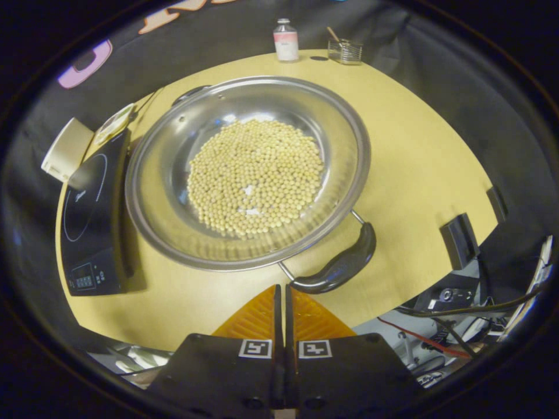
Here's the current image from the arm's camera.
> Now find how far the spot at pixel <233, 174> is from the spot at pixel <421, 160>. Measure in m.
0.284
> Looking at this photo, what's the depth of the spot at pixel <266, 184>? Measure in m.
0.234
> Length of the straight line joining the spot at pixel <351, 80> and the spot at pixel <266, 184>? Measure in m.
0.360
